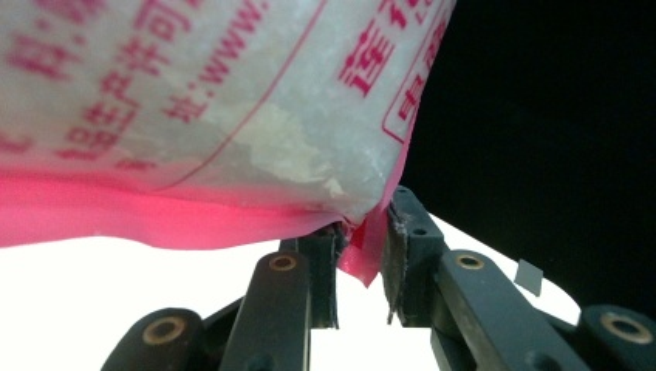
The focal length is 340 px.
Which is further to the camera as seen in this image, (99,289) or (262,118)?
(99,289)

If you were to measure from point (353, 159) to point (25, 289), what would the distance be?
16.7 centimetres

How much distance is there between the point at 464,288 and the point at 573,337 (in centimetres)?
1.8

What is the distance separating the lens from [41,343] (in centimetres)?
13.0

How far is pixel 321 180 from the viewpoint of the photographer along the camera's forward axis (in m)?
0.065

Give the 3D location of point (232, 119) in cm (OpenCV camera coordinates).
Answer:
(-1.3, -0.9, 4.7)

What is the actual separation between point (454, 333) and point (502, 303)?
14mm

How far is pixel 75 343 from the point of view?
13.3cm

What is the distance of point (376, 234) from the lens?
0.091 m

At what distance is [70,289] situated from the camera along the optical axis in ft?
0.499

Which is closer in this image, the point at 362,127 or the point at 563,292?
the point at 362,127

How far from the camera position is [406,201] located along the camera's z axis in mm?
95

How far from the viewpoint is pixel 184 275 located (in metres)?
0.177

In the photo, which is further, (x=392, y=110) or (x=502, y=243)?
(x=502, y=243)

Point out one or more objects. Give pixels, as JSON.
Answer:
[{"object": "bag", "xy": [232, 139]}]

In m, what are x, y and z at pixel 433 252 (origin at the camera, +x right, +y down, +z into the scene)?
(0.024, 0.015, 0.077)

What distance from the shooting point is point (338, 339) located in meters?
0.170

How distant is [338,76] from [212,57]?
2.0cm
